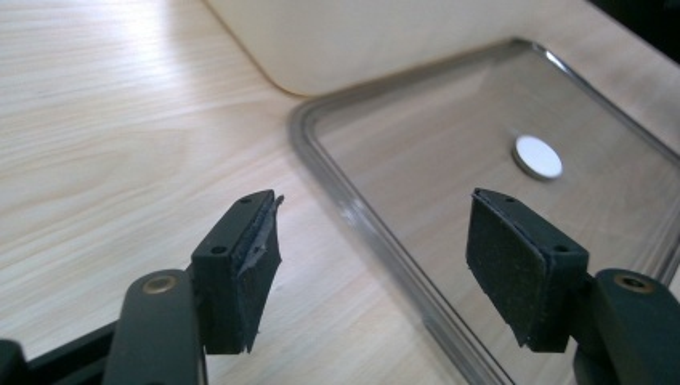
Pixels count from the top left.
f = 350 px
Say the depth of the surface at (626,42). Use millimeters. 430
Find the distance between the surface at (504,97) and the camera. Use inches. 11.0
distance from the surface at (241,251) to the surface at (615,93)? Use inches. 16.3
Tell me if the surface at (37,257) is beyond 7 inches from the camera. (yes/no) No
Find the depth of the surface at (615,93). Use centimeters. 34.1
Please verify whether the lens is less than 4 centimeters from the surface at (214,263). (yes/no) No
